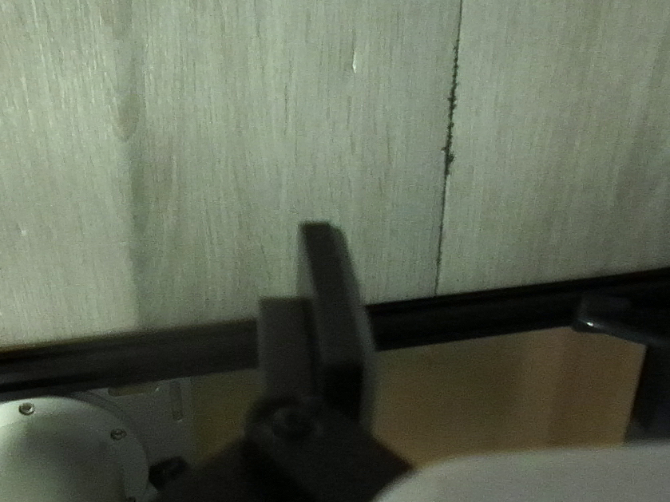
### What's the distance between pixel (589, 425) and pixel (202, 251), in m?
The segment joining pixel (589, 425) and pixel (202, 251) has a length of 0.308 meters.

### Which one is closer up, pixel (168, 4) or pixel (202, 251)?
Looking at pixel (168, 4) and pixel (202, 251), the camera sits closer to pixel (168, 4).

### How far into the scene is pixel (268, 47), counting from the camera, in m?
Pixel (268, 47) is at a depth of 0.411 meters.

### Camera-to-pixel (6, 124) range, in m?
Pixel (6, 124) appears at a camera distance of 0.398 meters.

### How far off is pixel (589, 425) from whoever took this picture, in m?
In camera coordinates, pixel (589, 425) has a depth of 0.607 meters.

